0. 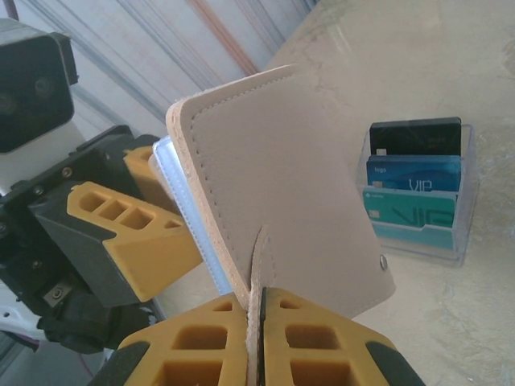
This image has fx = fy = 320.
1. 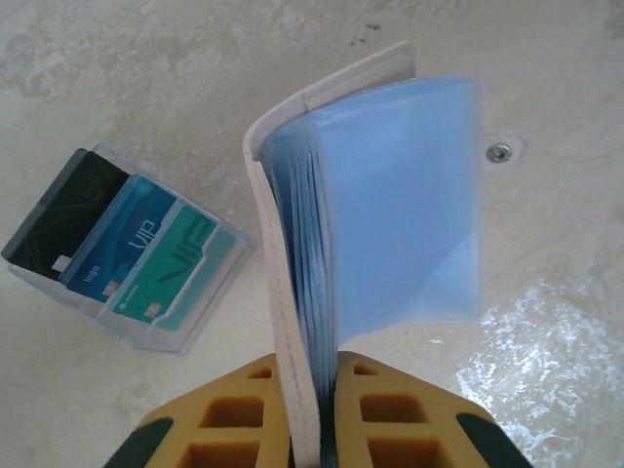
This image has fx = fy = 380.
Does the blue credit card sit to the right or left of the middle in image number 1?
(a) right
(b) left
b
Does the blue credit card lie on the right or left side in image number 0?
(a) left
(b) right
b
